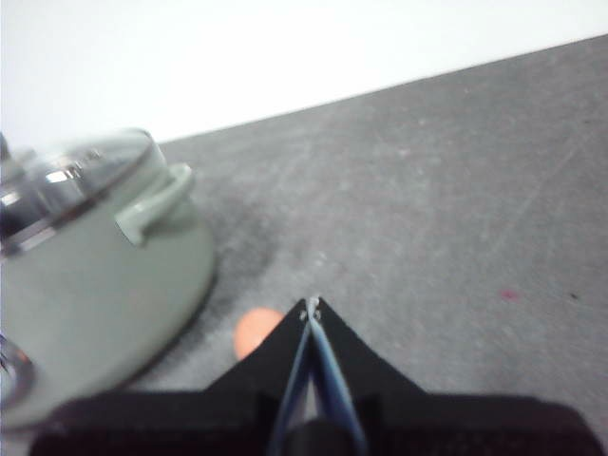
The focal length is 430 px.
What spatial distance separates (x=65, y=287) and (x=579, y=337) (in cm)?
31.0

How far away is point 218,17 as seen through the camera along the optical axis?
0.752m

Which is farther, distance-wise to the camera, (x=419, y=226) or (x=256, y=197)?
(x=256, y=197)

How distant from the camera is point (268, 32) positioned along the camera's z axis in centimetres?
74.6

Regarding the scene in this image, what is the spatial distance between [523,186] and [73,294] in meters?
0.364

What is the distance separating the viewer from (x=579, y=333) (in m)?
0.246

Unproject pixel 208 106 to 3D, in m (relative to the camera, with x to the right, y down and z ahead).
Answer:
(-0.207, -0.241, 0.864)

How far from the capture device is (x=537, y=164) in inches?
15.82

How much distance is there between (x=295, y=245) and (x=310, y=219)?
4.5cm

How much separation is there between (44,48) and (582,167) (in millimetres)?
973

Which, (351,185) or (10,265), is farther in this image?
(351,185)

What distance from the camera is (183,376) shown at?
321mm

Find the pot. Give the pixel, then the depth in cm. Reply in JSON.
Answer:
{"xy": [96, 267], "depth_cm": 28.3}

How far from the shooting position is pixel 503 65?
0.656m

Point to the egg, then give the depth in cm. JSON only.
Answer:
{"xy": [257, 331], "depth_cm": 28.3}

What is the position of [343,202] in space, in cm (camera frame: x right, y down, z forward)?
(3.5, -2.6, 46.3)

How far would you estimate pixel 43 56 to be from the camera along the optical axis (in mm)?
881

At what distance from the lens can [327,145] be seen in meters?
0.617

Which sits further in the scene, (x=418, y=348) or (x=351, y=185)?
(x=351, y=185)
